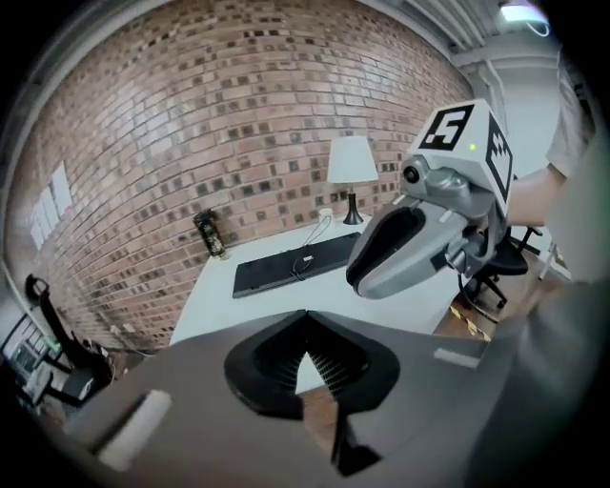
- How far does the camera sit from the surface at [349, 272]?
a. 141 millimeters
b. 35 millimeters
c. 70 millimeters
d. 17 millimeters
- a.
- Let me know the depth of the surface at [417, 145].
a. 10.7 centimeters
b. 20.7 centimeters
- a.
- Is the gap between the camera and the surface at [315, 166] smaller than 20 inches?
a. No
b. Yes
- a.
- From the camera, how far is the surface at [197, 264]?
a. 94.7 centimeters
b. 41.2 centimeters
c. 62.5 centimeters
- c.
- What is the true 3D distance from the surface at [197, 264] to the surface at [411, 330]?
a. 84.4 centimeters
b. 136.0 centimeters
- a.
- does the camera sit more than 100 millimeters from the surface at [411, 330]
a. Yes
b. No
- a.
